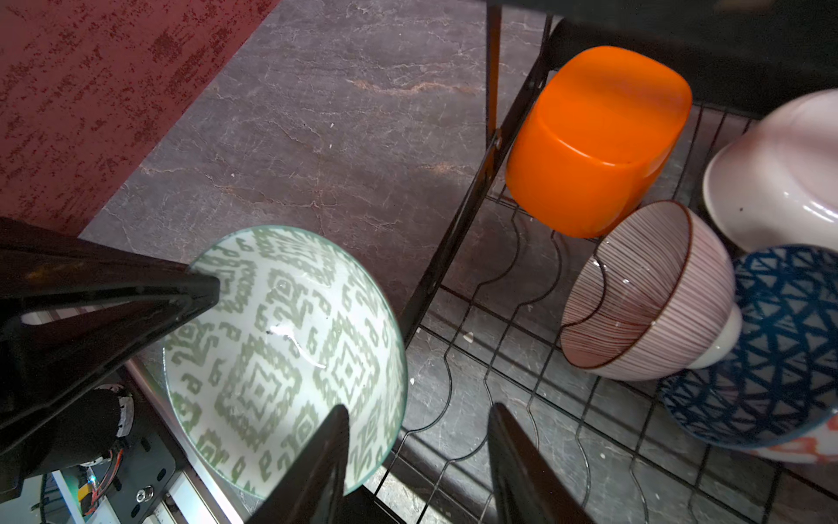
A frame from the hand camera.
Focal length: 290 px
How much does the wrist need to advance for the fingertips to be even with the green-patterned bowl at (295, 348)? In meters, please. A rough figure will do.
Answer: Around 0.07 meters to go.
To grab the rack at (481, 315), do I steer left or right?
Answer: Should be right.
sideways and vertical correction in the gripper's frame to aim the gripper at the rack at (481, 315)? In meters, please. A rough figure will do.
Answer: The in-plane displacement from the gripper axis to the rack at (481, 315) amounts to 0.06 meters right and 0.08 meters down.
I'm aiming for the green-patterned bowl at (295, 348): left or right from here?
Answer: I'm going with left.
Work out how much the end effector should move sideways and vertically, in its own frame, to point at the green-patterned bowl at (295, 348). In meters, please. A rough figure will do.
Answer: To center the green-patterned bowl at (295, 348) on the tool axis, the gripper moves 0.07 meters left and 0.04 meters down.
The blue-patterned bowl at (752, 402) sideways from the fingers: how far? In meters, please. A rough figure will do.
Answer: Roughly 0.21 meters right for the blue-patterned bowl at (752, 402).
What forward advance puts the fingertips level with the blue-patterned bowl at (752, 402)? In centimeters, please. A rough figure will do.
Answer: Something like 7 centimeters.
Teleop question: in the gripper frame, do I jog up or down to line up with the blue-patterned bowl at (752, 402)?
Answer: To aim directly at the blue-patterned bowl at (752, 402), the end effector must shift, in its own frame, down.
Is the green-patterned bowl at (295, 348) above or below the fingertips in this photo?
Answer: In the photo, the green-patterned bowl at (295, 348) is above the fingertips.
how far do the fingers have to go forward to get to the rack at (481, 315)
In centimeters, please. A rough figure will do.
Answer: Still 16 centimeters.
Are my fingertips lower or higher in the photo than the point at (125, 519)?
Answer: In the photo, the fingertips appear higher than the point at (125, 519).
